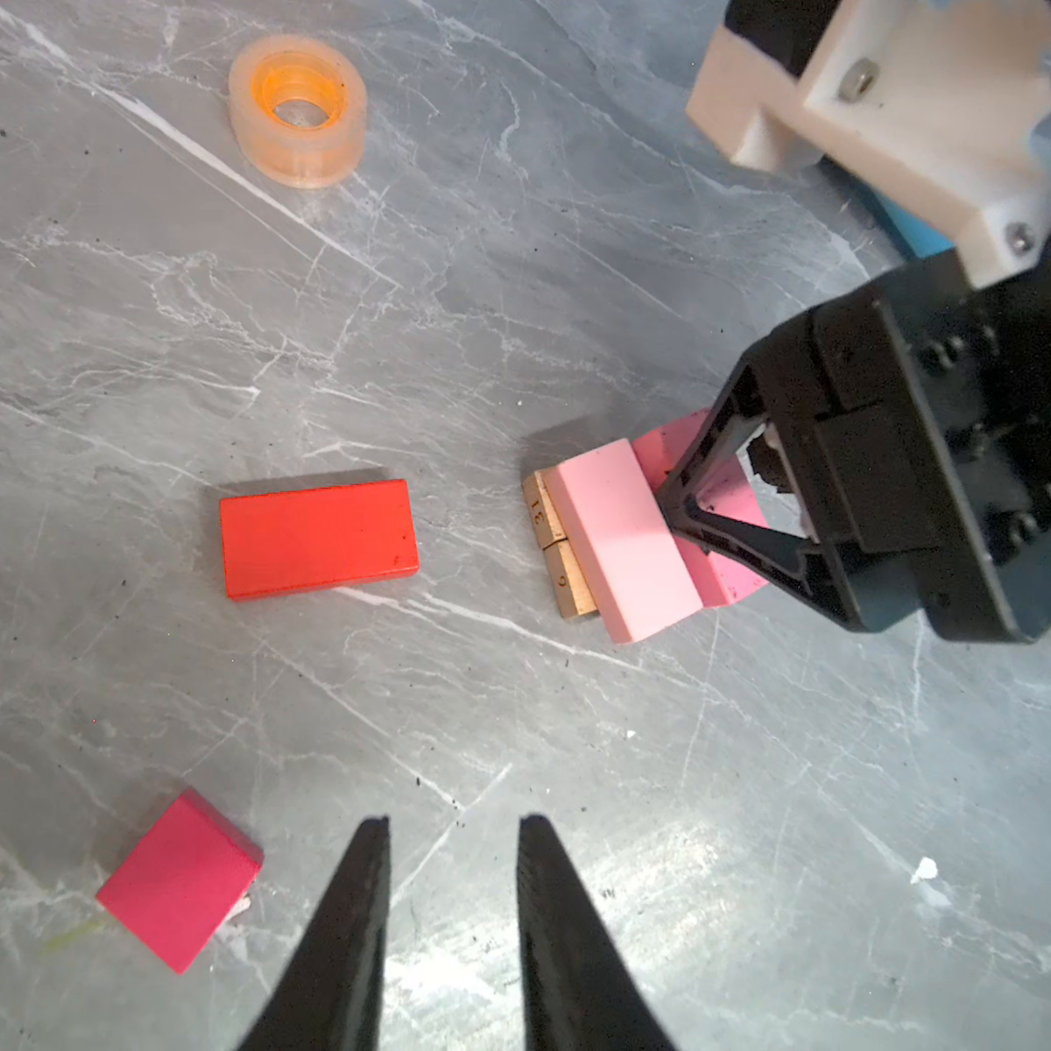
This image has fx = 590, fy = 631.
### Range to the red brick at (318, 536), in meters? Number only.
0.189

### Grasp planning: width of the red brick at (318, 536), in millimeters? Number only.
31

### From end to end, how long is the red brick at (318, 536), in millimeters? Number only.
60

